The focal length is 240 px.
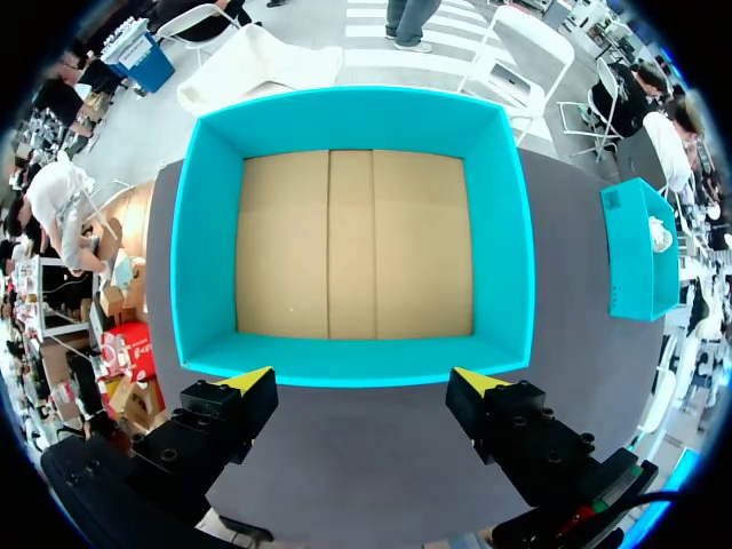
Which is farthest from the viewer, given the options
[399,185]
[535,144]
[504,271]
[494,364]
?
[535,144]

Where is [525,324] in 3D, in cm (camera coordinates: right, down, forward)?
(16.3, 4.4, 20.2)

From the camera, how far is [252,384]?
3.29 inches

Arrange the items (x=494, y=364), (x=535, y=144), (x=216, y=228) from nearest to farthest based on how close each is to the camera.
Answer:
(x=494, y=364)
(x=216, y=228)
(x=535, y=144)

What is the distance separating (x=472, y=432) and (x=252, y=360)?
0.743ft

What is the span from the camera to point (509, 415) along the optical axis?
57 millimetres

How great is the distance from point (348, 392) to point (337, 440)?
0.327ft

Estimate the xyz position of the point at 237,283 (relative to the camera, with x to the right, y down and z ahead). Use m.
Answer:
(-0.191, 0.004, 0.331)

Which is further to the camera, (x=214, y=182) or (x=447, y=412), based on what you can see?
(x=447, y=412)

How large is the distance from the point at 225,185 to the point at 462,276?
0.369 metres

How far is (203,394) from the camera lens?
2.49 inches

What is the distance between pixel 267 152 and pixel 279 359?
0.302 m

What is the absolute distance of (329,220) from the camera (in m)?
0.331

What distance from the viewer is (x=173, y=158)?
1.227 feet

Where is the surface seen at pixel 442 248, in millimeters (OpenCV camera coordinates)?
(112, -45, 334)

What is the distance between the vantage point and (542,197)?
0.340m

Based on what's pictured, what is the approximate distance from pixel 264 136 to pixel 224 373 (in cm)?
30.1

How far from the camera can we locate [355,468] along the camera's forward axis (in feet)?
1.110

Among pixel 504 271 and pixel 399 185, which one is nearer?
pixel 504 271

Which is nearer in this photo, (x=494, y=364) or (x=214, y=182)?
(x=494, y=364)

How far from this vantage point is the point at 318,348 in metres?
0.290

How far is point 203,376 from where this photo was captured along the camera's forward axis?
0.334 meters

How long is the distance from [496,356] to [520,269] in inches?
3.83
